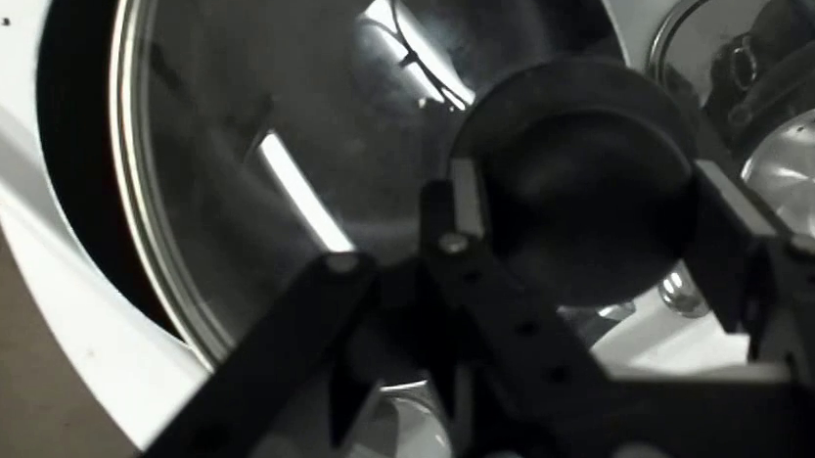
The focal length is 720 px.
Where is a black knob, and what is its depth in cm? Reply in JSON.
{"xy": [593, 203], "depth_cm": 15.2}
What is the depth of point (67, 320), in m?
0.478
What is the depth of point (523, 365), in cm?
9.0
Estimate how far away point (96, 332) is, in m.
0.482
